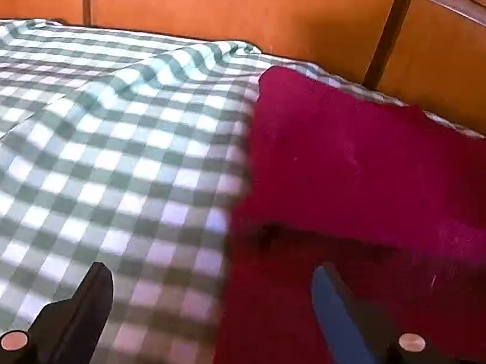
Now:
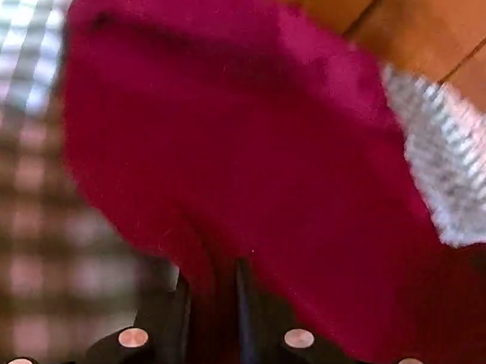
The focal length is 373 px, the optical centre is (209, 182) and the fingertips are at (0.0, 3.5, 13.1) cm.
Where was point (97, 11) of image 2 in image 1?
[264, 221]
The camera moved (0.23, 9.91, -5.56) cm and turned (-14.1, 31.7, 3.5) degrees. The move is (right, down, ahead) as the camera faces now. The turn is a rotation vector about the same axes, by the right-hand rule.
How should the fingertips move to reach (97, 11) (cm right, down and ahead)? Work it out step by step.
Match in image 1: (264, 221)
Lens distortion: too large to triangulate
Estimated depth ~ 26.5 cm
Right of the camera ~ -8.9 cm
Down from the camera ~ -13.6 cm
Offset = (right, down, depth) - fingertips = (-8.9, -13.6, 26.5) - (0.0, 3.5, 13.1) = (-8.9, -17.1, 13.4) cm
Between the fingers? no
